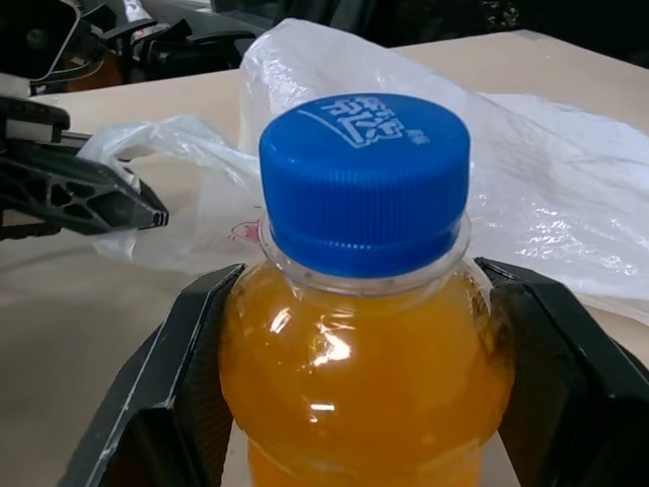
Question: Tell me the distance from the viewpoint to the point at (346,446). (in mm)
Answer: about 65mm

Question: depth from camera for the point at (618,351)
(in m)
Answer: about 0.061m

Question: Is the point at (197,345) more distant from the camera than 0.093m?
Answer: no

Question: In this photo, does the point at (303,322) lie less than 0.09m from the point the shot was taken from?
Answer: yes

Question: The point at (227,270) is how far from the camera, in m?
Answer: about 0.089m

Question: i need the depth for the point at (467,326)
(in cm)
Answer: about 7.1cm

